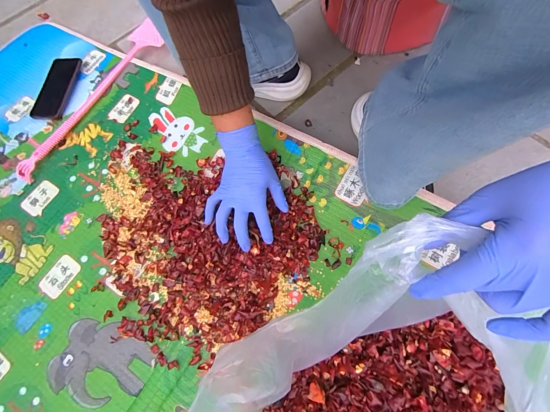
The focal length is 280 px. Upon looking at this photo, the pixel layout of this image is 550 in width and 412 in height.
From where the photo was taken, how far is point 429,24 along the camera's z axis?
56.8 centimetres

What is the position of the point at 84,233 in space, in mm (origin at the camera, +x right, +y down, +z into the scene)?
(-355, 52, 509)

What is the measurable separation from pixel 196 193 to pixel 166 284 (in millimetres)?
167

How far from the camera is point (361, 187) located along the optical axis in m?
0.469

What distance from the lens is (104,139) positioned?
0.574m

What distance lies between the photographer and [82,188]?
0.536 m

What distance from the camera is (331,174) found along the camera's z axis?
48.9cm

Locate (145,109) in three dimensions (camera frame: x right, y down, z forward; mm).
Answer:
(-280, -209, 589)

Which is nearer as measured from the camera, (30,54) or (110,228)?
(110,228)

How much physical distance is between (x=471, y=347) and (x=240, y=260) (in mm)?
326

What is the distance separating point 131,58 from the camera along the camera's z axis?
0.643 metres

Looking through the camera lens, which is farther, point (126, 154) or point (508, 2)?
point (126, 154)

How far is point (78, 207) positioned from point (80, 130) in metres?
0.180

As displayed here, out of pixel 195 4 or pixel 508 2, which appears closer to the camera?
pixel 508 2

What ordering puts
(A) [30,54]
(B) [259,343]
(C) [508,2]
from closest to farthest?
1. (C) [508,2]
2. (B) [259,343]
3. (A) [30,54]

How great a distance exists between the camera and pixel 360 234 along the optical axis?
0.471 m

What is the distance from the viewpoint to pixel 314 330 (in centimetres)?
28.0

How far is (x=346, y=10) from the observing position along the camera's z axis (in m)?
0.569

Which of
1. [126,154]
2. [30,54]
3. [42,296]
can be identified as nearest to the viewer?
[42,296]

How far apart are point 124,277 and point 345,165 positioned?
0.424 metres

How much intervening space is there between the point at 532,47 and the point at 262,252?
1.262 ft

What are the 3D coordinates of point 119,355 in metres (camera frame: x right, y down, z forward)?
(-0.243, 0.234, 0.431)

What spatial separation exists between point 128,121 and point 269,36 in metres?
0.342
